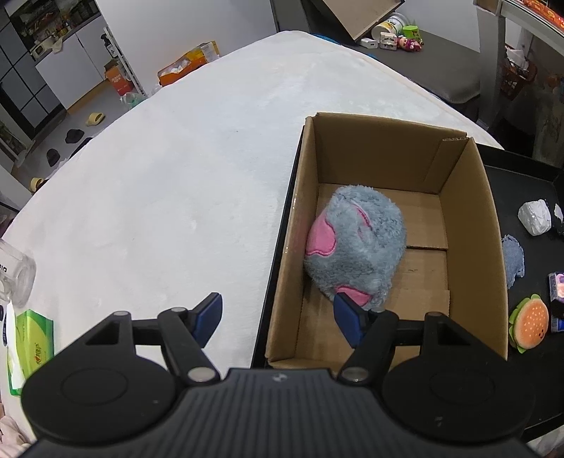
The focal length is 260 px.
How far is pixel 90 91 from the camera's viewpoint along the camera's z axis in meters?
1.725

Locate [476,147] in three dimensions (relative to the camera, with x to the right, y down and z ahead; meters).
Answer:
(0.173, -0.076, 0.170)

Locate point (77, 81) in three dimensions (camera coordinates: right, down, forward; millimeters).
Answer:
(-1865, -1428, 1572)

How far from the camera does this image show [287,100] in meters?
0.393

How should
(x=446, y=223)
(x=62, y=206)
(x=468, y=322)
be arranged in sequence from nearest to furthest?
(x=468, y=322) → (x=446, y=223) → (x=62, y=206)

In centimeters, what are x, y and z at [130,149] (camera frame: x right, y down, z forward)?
(-28.0, -16.3, 42.3)

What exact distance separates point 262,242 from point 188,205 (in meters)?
0.118

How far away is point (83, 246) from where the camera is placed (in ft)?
1.096

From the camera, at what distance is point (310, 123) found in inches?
8.26

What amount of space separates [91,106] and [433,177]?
2.482 meters

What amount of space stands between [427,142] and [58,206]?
63.2 centimetres

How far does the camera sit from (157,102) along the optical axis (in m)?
0.488

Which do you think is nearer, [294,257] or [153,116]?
[294,257]

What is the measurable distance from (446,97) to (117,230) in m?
0.614

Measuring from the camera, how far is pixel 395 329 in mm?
83

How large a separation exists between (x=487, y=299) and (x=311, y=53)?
0.545 meters

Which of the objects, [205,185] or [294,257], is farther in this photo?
[205,185]

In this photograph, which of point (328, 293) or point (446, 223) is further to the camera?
point (446, 223)

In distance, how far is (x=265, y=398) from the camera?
0.051 metres

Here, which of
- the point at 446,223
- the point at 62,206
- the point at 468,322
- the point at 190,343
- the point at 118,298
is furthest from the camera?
the point at 62,206

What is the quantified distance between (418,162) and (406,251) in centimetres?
9.0

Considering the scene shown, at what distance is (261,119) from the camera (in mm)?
380

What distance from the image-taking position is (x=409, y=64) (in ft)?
1.498
